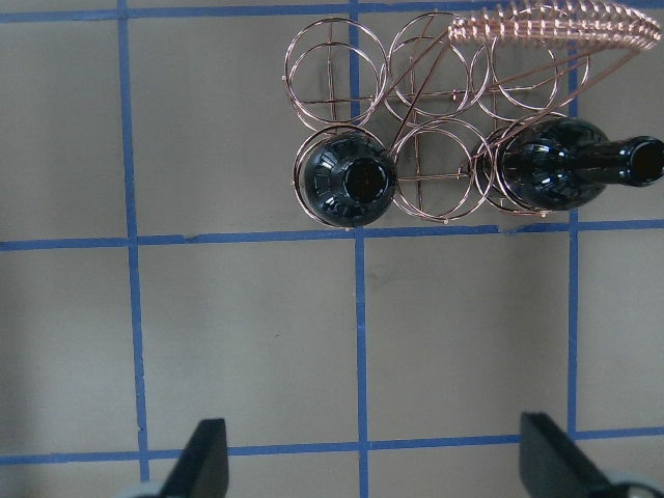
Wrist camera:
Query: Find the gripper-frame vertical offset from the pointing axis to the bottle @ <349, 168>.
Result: Up: 9.3 centimetres.
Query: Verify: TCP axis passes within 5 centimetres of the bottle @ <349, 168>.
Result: No.
